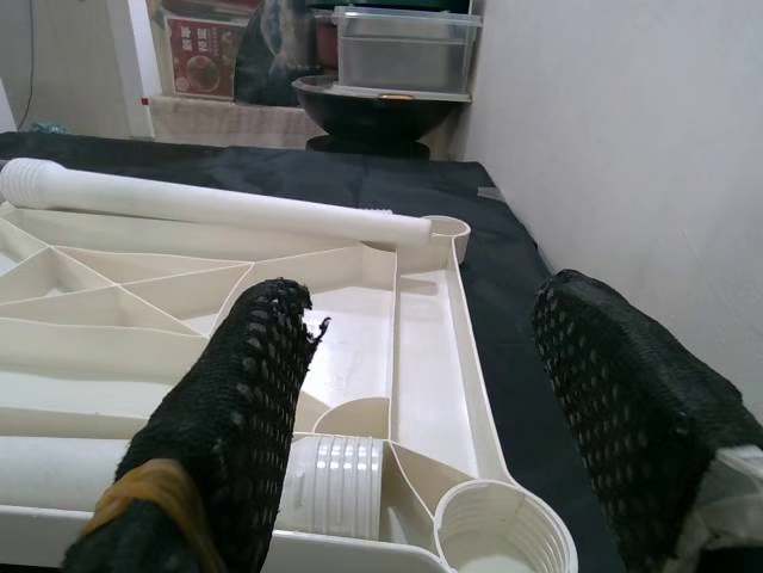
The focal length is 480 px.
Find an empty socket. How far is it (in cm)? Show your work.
Pixel: (501, 543)
Opposite edges: (434, 526), (564, 526)
Size in the image = 564 - 434 = 130 px
Actual size ≈ 5.1 cm
Depth = focal length × actual size / size in the image = 480 × 5.1 / 130 = 18.8 cm
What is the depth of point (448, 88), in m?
0.898
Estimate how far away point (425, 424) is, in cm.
25.3
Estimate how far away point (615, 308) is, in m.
0.076
